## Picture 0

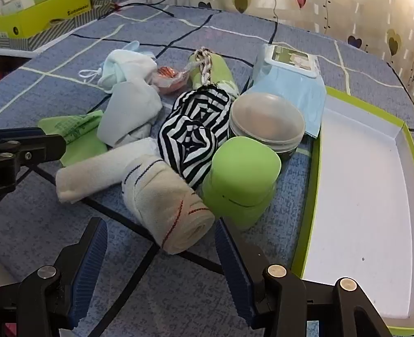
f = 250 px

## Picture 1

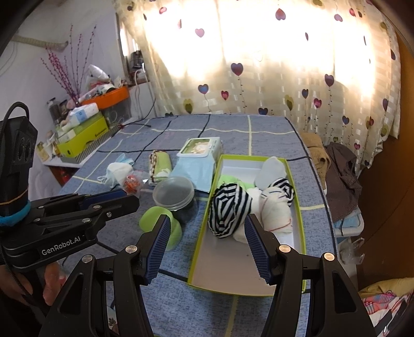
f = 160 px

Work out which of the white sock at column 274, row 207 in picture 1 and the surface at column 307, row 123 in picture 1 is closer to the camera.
The white sock at column 274, row 207 in picture 1
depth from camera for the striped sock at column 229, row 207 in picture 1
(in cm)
~24.5 centimetres
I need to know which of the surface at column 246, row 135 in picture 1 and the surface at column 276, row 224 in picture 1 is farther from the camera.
The surface at column 246, row 135 in picture 1
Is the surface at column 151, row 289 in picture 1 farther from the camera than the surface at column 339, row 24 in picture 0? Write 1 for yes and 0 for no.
0
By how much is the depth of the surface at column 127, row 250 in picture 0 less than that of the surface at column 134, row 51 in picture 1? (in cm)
46.6 centimetres
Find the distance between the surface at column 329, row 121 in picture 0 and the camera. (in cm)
~31.1 centimetres
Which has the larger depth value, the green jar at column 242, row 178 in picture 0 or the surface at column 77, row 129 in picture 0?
The surface at column 77, row 129 in picture 0
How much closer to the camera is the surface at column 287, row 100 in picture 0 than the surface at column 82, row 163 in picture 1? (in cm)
29.4 centimetres
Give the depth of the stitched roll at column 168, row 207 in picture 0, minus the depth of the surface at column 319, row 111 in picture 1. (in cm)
-42.6 centimetres
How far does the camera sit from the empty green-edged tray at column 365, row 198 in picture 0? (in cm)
~23.6 centimetres
